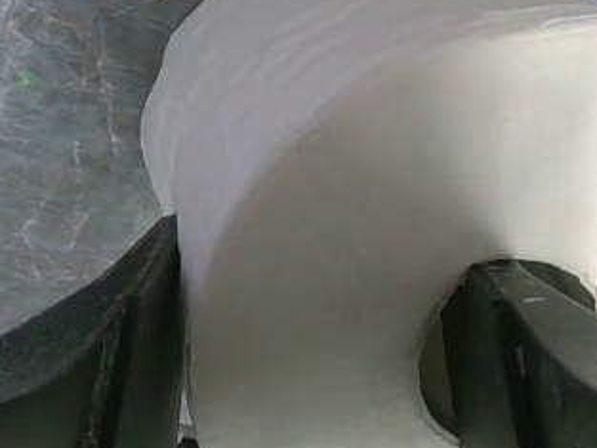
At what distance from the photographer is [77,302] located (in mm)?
105

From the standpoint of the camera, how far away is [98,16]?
0.597 ft

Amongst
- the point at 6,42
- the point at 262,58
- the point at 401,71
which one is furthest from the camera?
the point at 6,42

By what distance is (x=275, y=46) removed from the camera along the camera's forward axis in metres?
0.128

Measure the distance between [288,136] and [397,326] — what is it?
36 millimetres

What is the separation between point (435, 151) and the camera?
4.03 inches

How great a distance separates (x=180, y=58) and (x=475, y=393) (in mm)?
105

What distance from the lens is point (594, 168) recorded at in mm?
110

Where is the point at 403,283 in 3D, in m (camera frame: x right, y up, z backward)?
(0.016, -0.009, -0.112)

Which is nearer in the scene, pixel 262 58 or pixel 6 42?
pixel 262 58

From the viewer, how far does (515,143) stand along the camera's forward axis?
10.5 cm

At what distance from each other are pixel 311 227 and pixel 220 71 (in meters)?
0.052

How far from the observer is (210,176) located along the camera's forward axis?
11.5 cm

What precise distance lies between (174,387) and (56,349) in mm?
44

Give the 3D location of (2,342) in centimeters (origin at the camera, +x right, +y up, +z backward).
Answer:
(-3.5, -1.4, -9.3)

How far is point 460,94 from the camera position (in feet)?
0.324

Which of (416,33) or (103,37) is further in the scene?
(103,37)

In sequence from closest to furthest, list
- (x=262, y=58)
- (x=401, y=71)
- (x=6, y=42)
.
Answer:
(x=401, y=71) → (x=262, y=58) → (x=6, y=42)

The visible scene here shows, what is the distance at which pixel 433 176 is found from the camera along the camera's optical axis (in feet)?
0.342

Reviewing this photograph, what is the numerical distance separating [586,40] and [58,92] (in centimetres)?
13.4

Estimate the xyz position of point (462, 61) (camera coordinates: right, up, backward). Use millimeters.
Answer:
(22, 21, -97)

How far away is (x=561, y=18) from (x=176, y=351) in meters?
0.081

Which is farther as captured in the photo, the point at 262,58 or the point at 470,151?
the point at 262,58
